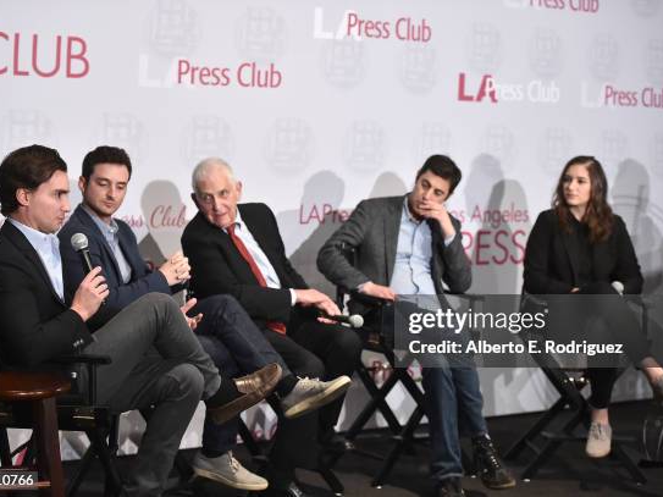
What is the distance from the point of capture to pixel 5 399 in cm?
351

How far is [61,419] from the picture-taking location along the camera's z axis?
4.00 meters

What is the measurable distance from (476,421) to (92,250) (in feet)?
5.78

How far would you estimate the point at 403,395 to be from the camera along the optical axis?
630cm

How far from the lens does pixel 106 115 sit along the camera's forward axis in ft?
17.3

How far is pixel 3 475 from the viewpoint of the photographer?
3.62 m

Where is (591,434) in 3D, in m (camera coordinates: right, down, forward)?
(1.17, 0.83, 5.26)

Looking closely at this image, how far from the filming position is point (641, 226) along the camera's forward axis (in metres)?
6.94

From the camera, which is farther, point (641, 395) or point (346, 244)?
point (641, 395)

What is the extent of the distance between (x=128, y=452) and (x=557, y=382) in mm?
2008

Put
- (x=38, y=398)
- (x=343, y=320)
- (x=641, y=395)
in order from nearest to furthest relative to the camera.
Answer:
1. (x=38, y=398)
2. (x=343, y=320)
3. (x=641, y=395)

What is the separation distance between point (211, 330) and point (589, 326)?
185cm

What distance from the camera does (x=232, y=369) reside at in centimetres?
456

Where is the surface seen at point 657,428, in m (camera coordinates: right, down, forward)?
(1.53, 0.84, 5.52)

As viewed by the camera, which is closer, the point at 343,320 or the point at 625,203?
the point at 343,320

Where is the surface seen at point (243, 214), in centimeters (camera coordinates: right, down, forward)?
(-39, -15, 516)

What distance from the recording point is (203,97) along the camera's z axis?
5.52 meters

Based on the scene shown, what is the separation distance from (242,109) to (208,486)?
1.83m

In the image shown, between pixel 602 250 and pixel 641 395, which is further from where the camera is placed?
pixel 641 395

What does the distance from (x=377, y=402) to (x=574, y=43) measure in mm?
2543

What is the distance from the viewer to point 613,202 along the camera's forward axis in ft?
22.3

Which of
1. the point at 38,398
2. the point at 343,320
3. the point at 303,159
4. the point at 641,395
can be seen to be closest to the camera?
the point at 38,398

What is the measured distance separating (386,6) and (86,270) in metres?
2.54
